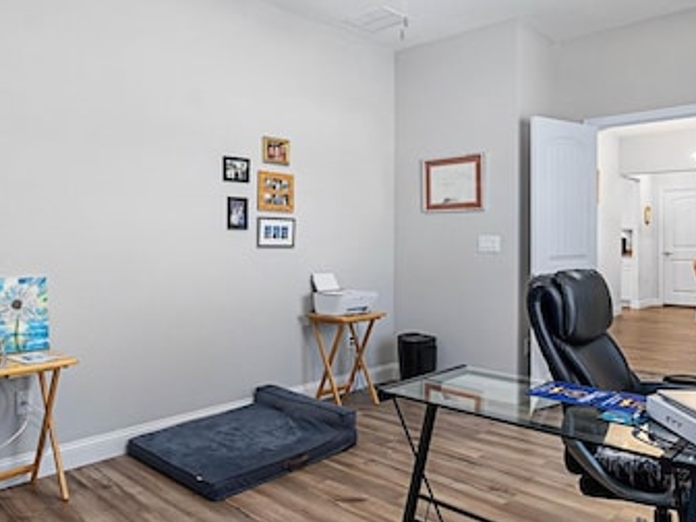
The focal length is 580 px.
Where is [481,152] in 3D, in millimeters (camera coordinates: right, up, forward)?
(1009, 835, 4561)

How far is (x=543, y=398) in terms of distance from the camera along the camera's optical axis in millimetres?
1860

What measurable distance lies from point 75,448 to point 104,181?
1.44m

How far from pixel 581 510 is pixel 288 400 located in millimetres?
1801

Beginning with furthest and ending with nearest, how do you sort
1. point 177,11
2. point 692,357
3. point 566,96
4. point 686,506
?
point 692,357, point 566,96, point 177,11, point 686,506

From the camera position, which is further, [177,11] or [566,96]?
[566,96]

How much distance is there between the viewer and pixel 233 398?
3845 mm

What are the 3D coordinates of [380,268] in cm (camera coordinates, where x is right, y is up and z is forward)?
(25, -6, 495)

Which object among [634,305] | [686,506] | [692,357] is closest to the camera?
[686,506]

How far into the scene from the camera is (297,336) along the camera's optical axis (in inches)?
168

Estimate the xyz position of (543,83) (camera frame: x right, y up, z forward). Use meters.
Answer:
(1.53, 1.40, 4.72)

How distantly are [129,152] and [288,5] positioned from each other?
5.33ft

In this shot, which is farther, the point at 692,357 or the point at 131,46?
the point at 692,357

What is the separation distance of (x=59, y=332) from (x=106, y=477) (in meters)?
0.78

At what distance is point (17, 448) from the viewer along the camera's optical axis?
2.83 m

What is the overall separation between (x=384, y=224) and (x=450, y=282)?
0.75m

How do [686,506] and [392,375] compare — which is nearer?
[686,506]

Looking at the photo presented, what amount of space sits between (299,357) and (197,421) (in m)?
0.99

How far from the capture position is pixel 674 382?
242 cm

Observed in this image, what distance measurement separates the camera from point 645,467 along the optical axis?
179 cm

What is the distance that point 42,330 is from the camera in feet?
9.36

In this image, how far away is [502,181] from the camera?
4478 millimetres

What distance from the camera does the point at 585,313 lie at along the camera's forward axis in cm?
229
